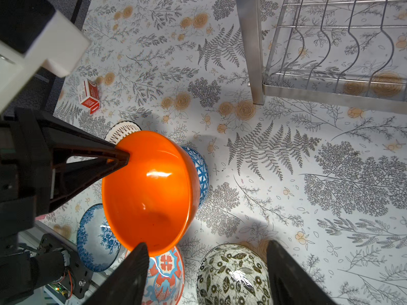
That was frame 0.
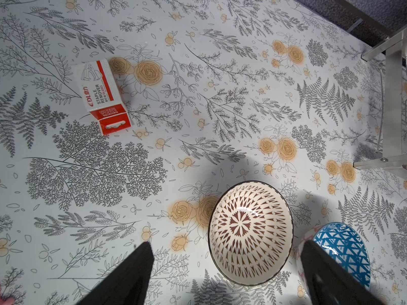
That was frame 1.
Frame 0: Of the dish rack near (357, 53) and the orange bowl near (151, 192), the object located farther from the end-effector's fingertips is the dish rack.
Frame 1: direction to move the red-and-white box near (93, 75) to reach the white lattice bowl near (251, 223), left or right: right
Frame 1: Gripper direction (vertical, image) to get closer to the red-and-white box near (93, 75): up.
